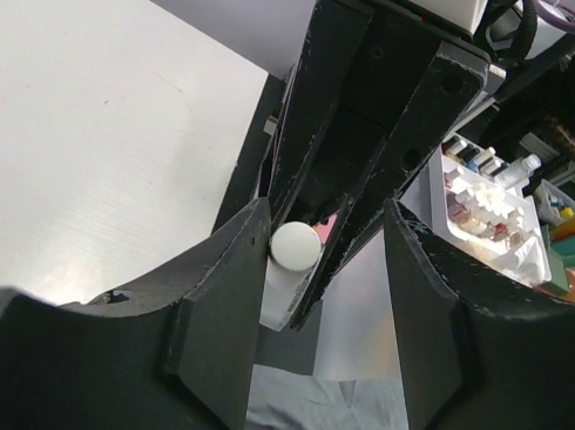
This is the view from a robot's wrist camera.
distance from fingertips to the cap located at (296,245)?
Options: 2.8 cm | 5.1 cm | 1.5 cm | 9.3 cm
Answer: 1.5 cm
